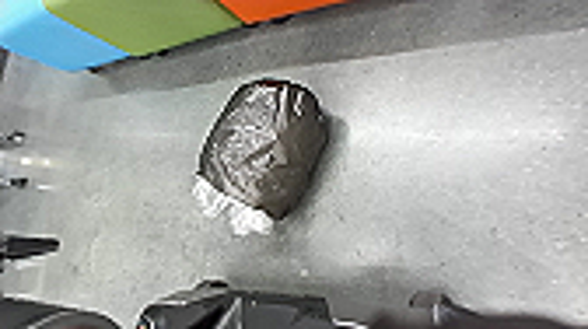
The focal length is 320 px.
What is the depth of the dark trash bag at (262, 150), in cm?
75.1
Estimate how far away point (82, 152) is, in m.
1.613
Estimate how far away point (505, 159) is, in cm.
65.0
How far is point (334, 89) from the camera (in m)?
0.889
